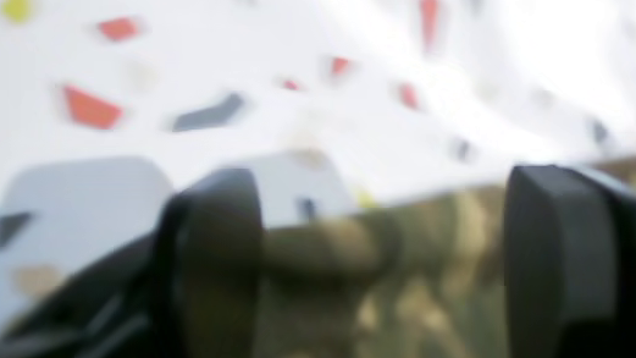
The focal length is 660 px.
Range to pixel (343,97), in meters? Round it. 0.17 m, roughly.
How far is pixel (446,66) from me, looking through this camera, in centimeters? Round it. It's about 18 cm away.
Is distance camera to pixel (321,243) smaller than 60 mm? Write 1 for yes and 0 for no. 0
